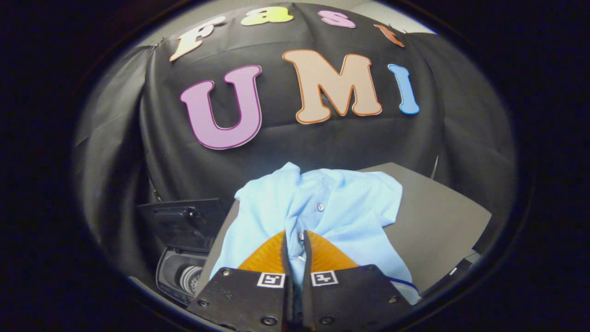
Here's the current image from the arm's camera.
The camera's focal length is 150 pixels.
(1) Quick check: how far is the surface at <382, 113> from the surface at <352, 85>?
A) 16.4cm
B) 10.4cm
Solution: A
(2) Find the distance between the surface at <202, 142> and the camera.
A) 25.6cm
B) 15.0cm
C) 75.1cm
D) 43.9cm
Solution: D
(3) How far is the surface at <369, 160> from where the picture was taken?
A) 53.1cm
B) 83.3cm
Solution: A
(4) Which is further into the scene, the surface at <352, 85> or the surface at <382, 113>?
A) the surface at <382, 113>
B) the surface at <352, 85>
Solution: A
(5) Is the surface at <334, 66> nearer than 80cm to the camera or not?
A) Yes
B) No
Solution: A
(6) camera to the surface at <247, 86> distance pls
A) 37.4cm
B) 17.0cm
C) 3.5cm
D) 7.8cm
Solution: A
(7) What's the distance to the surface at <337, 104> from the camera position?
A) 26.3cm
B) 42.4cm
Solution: B
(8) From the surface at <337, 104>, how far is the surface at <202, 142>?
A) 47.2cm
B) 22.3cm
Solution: A
